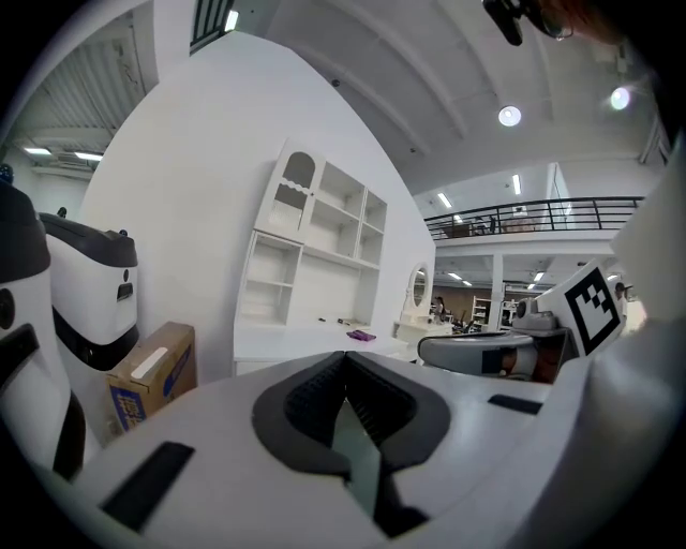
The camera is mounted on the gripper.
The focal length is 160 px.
camera range to the point at (333, 309): 1.35 meters
viewer distance to the point at (462, 167): 3.69 meters
the point at (298, 190) depth (from camera): 0.87 meters
